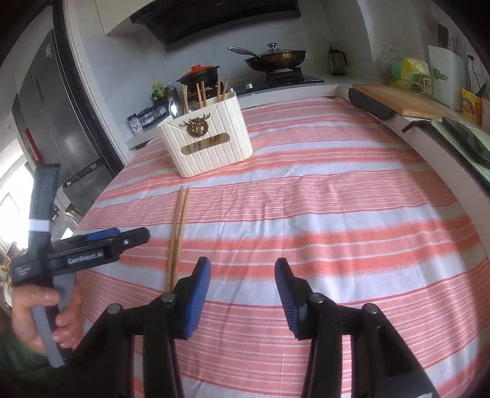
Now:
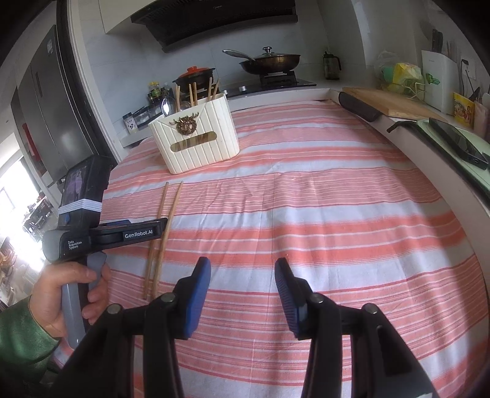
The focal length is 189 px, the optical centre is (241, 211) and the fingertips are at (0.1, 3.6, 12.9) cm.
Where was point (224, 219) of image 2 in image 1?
[244, 227]
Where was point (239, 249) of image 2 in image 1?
[262, 261]
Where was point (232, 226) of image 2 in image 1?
[254, 235]
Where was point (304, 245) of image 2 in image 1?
[330, 255]
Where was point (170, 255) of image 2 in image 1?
[188, 267]
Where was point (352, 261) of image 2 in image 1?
[376, 271]
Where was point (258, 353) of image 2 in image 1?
[287, 367]
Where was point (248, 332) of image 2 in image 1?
[276, 347]
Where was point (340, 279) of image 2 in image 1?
[365, 289]
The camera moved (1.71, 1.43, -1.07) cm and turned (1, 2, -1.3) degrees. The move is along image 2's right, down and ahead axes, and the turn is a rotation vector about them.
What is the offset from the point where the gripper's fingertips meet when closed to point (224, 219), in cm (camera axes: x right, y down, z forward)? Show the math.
Same point in image 1: (244, 227)
Lens distortion: small
With the camera's turn undone = (244, 227) rotated by (-1, -2, 1.3) degrees = (237, 230)
Disparity in x = 237 − 224 = 13 px
Pixels from centre = 237 − 241 = -4 px
Depth = (focal length × move right − pixels from centre × move ahead) / disparity = (189 × 1.71 − (-4) × (-1.07)) / 13 = (323.19 − 4.28) / 13 = 318.91 / 13 = 24.5 cm
Right of the camera = (x − centre x) × depth / focal length = (224 − 241) × 24.5 / 189 = -2.2 cm
Down from the camera = (y − centre y) × depth / focal length = (219 − 211) × 24.5 / 189 = 1.0 cm
From the fingertips = (right, down, depth) − fingertips = (-2.2, 1.0, 24.5) − (0.1, 3.6, 12.9) = (-2.3, -2.6, 11.6) cm
Between the fingers? no
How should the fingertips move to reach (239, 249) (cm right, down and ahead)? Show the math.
Same point in image 1: (262, 261)
Lens distortion: small
With the camera's turn undone = (262, 261) rotated by (-1, -2, 1.3) degrees = (254, 265)
Disparity in y = 265 − 249 = 16 px
Pixels from centre = 265 − 211 = 54 px
Depth = (focal length × move down − pixels from centre × move ahead) / disparity = (189 × 1.43 − 54 × (-1.07)) / 16 = (270.27 − (-57.78)) / 16 = 328.05 / 16 = 20.5 cm
Right of the camera = (x − centre x) × depth / focal length = (239 − 241) × 20.5 / 189 = -0.2 cm
Down from the camera = (y − centre y) × depth / focal length = (249 − 211) × 20.5 / 189 = 4.1 cm
From the fingertips = (right, down, depth) − fingertips = (-0.2, 4.1, 20.5) − (0.1, 3.6, 12.9) = (-0.3, 0.5, 7.6) cm
Between the fingers? no
